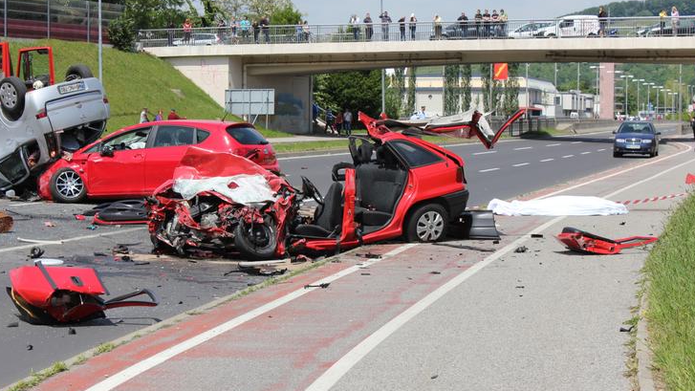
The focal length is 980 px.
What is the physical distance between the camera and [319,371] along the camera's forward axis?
6.37 meters

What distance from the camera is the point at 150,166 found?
16.4 meters

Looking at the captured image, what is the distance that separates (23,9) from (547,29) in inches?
1082

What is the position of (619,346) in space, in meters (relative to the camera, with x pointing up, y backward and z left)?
(-1.07, -6.96, -1.93)

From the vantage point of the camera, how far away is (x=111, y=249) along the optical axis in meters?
12.3

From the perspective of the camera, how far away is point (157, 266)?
1112 cm

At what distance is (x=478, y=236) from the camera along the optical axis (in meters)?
13.4

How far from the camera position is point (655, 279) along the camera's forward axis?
856 centimetres

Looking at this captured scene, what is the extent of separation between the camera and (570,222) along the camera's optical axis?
614 inches

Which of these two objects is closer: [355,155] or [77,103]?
[355,155]

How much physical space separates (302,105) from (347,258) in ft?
175

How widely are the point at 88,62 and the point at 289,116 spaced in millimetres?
16484

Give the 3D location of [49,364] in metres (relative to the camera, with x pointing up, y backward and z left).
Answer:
(-1.17, -6.80, 2.07)

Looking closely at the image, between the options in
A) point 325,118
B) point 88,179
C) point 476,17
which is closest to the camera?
point 88,179

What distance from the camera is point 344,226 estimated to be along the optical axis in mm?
12179

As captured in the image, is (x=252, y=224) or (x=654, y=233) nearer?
(x=252, y=224)

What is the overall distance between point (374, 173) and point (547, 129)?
6478 centimetres

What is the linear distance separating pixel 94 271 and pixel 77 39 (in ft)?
156

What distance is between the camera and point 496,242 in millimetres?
13147

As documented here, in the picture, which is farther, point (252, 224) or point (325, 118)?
point (325, 118)

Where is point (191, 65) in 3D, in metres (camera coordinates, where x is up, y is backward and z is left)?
(7.82, -59.02, 9.37)

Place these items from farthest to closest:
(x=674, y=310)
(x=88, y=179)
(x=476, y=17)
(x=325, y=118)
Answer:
(x=325, y=118)
(x=476, y=17)
(x=88, y=179)
(x=674, y=310)

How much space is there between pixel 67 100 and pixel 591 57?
139 feet
